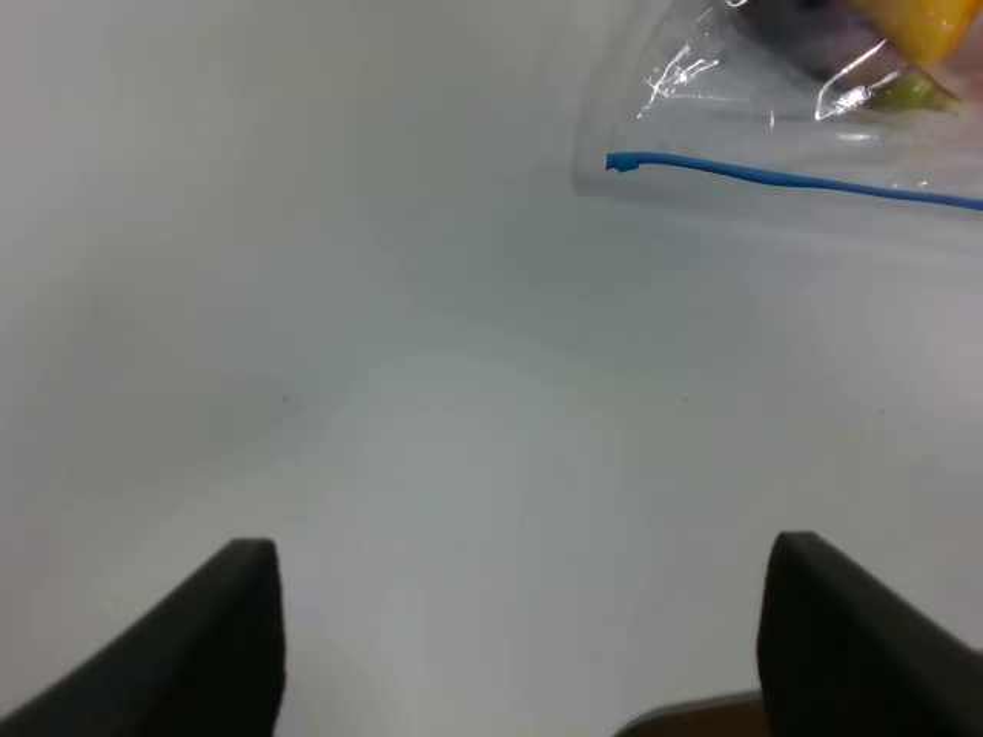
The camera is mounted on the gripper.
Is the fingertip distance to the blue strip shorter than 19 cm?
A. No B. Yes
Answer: A
